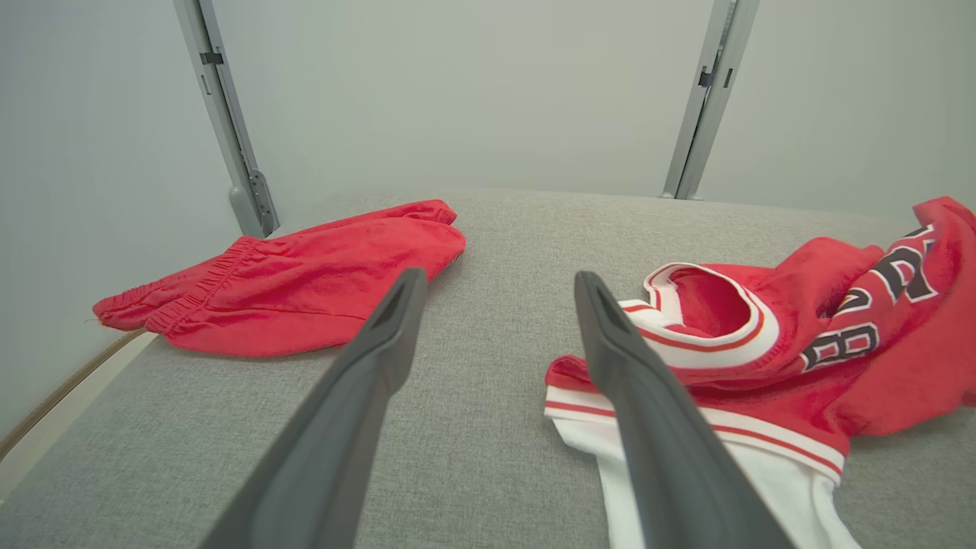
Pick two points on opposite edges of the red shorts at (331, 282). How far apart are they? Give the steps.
Real size ~ 28.2 cm
Edge pixels: (111, 327), (456, 257)
Apparent size = sqrt((456 - 111)**2 + (327 - 257)**2) = 352 px
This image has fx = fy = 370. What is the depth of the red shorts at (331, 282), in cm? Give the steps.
Depth = focal length * real size / apparent size = 370 * 28.2 / 352 = 29.6 cm
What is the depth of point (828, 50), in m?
0.66
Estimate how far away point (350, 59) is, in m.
0.75
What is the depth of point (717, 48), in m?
0.69
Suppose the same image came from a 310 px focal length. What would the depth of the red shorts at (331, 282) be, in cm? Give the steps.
Depth = focal length * real size / apparent size = 310 * 28.2 / 352 = 24.8 cm
